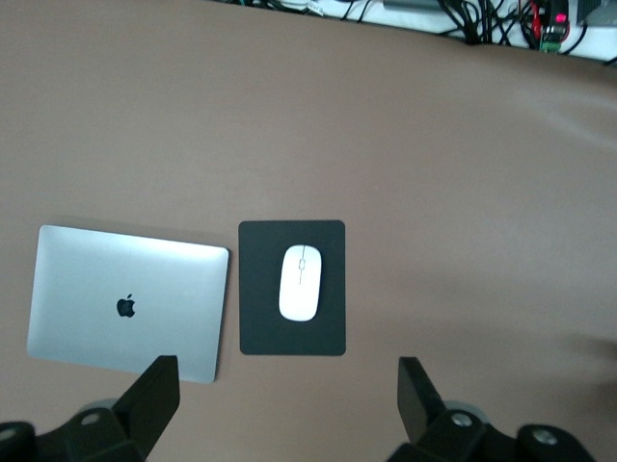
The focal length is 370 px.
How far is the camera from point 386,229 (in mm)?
571

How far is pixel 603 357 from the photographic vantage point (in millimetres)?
561

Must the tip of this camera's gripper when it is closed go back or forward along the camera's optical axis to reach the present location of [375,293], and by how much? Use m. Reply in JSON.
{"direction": "forward", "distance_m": 0.407}

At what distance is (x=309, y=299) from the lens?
1.823 ft

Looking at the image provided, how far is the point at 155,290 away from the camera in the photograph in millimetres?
572

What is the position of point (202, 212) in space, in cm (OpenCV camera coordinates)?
(-16.8, -3.6, 57.9)

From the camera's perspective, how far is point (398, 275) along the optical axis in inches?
22.45

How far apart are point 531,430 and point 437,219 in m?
0.493

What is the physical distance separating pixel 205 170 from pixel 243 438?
42.0 cm

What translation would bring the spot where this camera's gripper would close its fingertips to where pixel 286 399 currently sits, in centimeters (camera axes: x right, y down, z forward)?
(-2.8, 19.3, 41.1)

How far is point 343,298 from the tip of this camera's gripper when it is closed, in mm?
413

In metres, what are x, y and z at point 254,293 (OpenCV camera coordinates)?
(-0.087, 0.089, 0.575)

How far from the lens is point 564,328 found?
0.563 meters

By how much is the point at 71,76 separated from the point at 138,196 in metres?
0.220

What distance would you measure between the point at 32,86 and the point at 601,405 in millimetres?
1010

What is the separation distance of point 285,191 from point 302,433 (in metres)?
0.376

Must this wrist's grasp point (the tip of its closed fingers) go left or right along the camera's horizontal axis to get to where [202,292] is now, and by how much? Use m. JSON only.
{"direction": "left", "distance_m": 0.155}

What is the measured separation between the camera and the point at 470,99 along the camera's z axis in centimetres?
56.7

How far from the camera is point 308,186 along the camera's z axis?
574mm

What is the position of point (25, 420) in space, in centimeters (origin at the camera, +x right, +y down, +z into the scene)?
(-45.2, 29.3, 58.8)

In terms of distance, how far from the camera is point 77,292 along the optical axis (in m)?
0.577

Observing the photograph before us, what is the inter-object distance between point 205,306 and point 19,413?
347 mm
